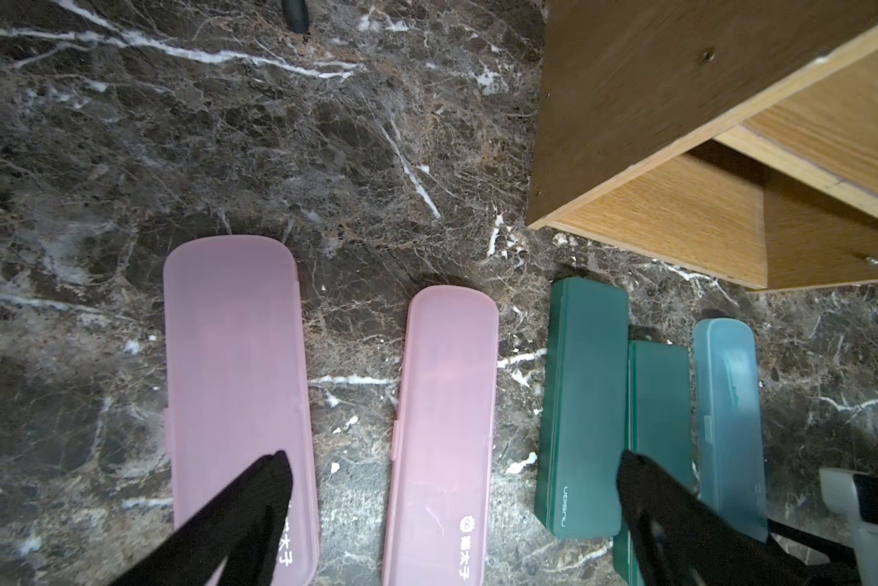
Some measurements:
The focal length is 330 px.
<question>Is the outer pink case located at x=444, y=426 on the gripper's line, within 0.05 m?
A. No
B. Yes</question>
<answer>A.</answer>
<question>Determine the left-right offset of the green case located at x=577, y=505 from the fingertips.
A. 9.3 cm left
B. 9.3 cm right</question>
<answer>B.</answer>
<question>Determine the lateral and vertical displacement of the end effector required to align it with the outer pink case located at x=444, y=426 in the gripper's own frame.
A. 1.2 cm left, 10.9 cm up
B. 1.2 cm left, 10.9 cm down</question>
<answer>B.</answer>
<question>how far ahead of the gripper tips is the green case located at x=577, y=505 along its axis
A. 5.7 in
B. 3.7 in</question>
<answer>B.</answer>
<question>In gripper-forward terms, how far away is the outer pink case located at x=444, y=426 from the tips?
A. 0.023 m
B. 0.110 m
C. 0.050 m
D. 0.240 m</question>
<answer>B.</answer>
